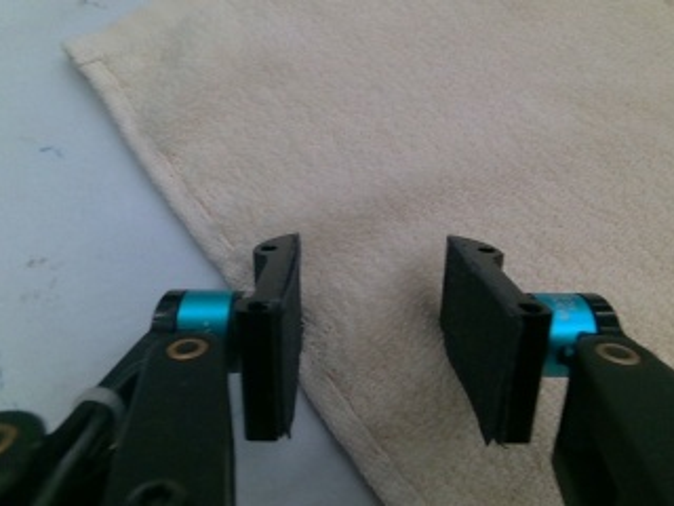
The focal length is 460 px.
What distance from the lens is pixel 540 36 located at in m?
0.156

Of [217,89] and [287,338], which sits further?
[217,89]

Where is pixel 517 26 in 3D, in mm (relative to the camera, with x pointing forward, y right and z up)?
(158, 62, 78)

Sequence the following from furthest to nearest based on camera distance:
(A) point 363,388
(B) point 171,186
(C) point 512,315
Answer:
(B) point 171,186, (A) point 363,388, (C) point 512,315

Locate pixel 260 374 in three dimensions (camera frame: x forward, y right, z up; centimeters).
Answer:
(7.1, -1.2, -1.9)

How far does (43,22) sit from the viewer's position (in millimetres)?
150

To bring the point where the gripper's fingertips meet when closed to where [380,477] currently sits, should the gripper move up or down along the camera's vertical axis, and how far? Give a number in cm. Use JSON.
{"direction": "down", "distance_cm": 4.0}

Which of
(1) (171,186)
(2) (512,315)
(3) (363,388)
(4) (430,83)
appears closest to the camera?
(2) (512,315)

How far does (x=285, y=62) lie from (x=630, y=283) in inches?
4.66

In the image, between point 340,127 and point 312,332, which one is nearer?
point 312,332

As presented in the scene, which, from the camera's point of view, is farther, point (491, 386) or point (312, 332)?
point (312, 332)

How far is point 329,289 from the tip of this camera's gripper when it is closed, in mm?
10

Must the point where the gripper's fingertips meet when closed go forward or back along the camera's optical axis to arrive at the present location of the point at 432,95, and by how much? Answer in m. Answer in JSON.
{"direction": "forward", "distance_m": 0.029}

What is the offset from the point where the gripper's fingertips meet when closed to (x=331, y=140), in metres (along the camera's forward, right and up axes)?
(0.020, -0.009, 0.040)

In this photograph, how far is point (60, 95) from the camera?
0.449 feet

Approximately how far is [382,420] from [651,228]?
91 millimetres

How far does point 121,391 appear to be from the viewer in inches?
2.63

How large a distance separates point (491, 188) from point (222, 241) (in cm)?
7.5

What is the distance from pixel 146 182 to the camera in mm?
125

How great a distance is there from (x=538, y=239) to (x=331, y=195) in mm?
56

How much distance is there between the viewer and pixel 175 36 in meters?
0.149

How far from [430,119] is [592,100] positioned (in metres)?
0.054

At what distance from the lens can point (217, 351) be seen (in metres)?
0.068

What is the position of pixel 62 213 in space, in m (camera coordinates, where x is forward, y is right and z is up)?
(0.120, -0.073, 0.010)

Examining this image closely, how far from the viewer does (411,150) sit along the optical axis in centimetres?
13.3

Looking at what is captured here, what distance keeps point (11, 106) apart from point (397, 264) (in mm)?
124

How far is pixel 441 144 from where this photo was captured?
134mm
